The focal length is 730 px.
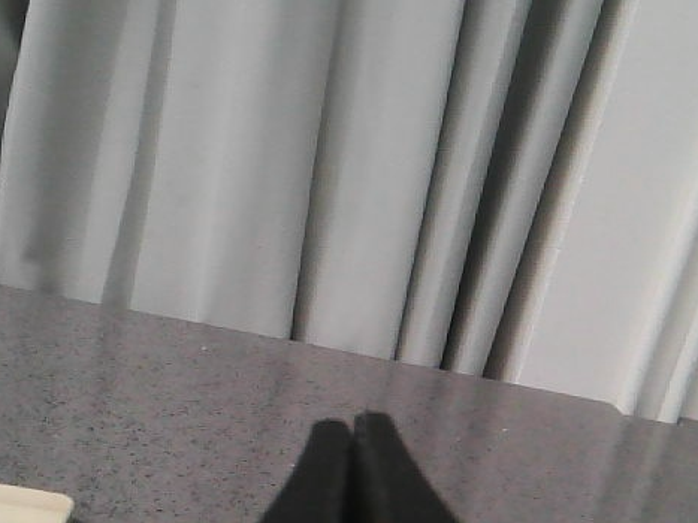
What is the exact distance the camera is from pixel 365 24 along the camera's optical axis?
68.8cm

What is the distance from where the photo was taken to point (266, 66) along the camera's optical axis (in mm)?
674

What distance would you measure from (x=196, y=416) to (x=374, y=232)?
27.2 centimetres

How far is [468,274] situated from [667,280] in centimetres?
19.9

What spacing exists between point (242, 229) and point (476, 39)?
0.284 m

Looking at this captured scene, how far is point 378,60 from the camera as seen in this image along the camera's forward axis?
692 mm

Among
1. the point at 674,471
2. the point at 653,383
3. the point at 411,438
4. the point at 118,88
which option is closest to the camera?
the point at 411,438

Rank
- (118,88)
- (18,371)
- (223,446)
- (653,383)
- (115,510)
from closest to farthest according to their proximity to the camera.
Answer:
(115,510) < (223,446) < (18,371) < (118,88) < (653,383)

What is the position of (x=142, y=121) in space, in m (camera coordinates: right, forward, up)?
(-0.199, 0.713, 0.135)

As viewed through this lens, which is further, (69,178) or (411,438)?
(69,178)

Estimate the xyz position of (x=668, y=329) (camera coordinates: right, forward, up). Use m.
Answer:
(0.331, 0.755, -0.070)

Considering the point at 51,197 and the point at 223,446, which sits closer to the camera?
the point at 223,446

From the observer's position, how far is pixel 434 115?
69.0cm

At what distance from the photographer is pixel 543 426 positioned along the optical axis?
675 millimetres

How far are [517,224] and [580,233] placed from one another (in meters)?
0.064

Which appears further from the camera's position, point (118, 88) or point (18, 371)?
point (118, 88)

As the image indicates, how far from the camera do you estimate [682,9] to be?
0.683 meters

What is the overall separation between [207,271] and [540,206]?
343mm

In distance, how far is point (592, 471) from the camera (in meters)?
0.606

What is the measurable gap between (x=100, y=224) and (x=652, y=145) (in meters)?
0.544

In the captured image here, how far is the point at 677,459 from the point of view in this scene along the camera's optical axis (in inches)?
26.45

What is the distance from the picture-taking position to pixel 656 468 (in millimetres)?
642

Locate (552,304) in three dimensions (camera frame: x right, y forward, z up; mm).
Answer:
(210, 752, -44)
